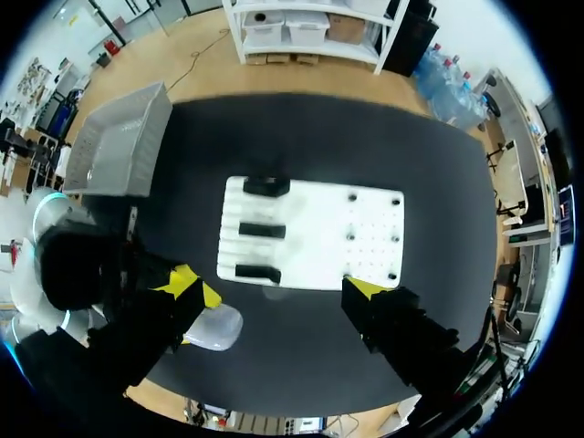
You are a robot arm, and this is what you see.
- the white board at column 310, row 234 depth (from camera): 28.1 cm.
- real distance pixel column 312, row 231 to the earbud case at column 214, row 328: 20.6 cm.
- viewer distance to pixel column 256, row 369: 25.7 cm.
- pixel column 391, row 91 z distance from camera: 113.5 cm.
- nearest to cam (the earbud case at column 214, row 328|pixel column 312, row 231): The earbud case at column 214, row 328.
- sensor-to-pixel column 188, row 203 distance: 30.5 cm.
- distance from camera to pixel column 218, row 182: 30.7 cm.
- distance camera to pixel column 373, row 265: 26.8 cm.
